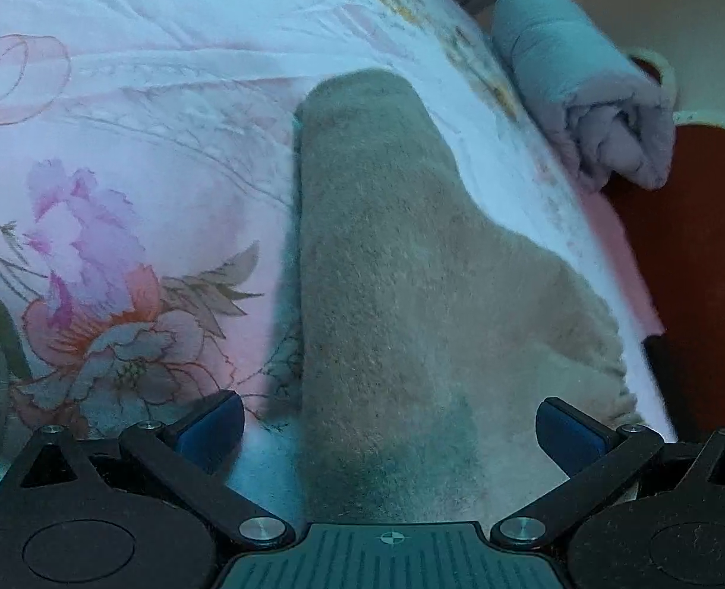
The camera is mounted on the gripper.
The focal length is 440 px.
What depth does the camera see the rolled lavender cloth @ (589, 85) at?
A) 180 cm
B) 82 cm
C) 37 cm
B
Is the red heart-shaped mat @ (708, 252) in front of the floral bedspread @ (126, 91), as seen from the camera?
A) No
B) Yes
A
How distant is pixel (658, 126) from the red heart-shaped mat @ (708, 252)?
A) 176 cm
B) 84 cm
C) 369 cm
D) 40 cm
D
